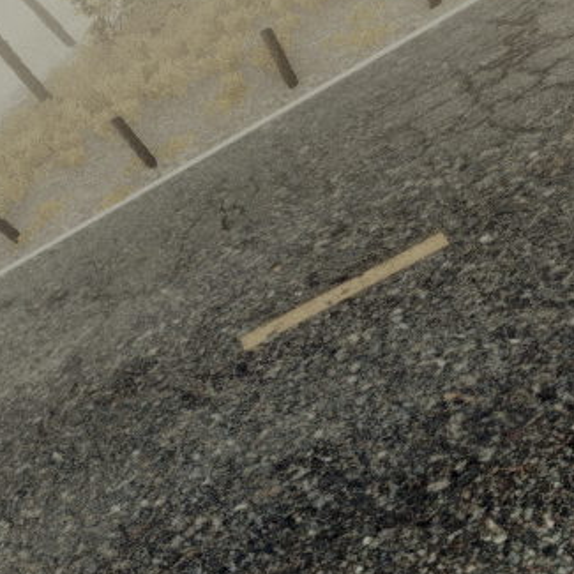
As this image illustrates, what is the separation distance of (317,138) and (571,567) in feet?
17.1

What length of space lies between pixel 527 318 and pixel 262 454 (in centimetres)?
246

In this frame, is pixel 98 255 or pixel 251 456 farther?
pixel 98 255

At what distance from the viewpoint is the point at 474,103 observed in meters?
6.27

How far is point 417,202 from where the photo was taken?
19.0 feet

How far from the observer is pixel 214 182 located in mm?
7600

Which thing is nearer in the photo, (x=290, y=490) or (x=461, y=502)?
(x=461, y=502)

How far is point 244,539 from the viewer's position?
466 centimetres

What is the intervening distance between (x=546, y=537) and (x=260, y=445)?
7.33ft

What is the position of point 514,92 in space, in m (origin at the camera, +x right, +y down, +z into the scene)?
(2.50, -2.16, 6.09)

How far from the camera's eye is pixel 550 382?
14.2ft

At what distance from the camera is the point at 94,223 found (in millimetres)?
8381

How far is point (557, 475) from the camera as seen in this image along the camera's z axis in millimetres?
4014

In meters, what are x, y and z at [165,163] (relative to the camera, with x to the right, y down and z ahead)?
(-1.95, -2.01, 8.81)

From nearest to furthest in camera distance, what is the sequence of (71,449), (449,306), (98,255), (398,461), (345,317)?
1. (398,461)
2. (449,306)
3. (345,317)
4. (71,449)
5. (98,255)

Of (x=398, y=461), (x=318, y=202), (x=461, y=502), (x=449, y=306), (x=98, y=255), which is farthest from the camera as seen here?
(x=98, y=255)

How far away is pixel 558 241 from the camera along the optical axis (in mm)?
4889

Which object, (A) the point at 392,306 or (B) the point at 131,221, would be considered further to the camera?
(B) the point at 131,221

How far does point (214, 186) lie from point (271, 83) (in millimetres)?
2446

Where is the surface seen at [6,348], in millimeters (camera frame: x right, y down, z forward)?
(-3661, 767, 7382)

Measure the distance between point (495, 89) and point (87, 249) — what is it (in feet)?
18.9

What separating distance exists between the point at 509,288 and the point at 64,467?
4.57 meters

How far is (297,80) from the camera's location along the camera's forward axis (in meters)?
8.50
